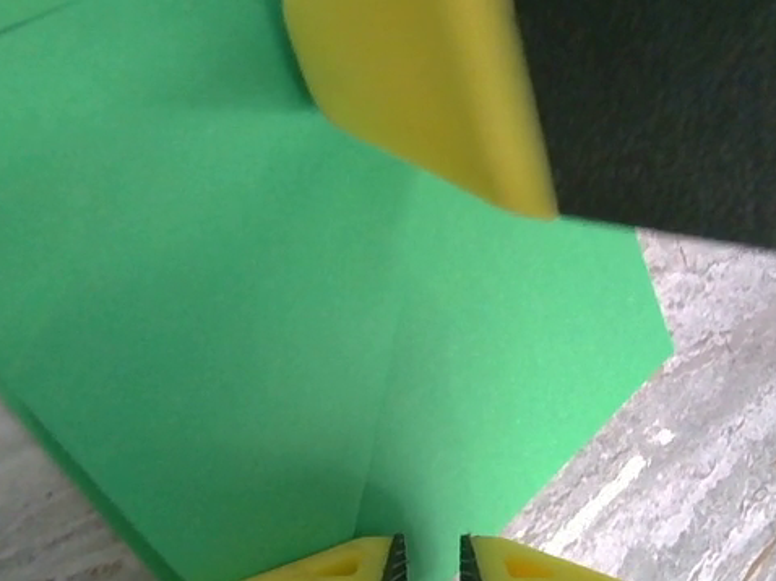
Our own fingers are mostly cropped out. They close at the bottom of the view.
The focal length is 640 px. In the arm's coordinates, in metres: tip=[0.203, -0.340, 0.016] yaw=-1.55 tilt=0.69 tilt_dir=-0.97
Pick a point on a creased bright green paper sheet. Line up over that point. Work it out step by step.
Creased bright green paper sheet: at (270, 315)
Spot straight below the gripper: (413, 559)
Offset right in the picture ~ -0.022 m
Offset up in the picture ~ 0.037 m
Picture right, in the arm's axes = (cos(yaw), sin(yaw)) = (cos(-1.55), sin(-1.55)) = (0.021, -1.000)
Picture up, in the arm's axes = (-sin(yaw), cos(yaw)) = (1.000, 0.021)
Move = offset right * picture right + offset up * picture up = -0.022 * (0.021, -1.000) + 0.037 * (1.000, 0.021) = (0.037, 0.023) m
Goal = tip + move = (0.203, -0.340) + (0.037, 0.023) = (0.240, -0.317) m
Length of the move = sqrt(0.037**2 + 0.023**2) = 0.044 m
Already lined up (within 0.02 m)? 0.044 >= 0.02, so no
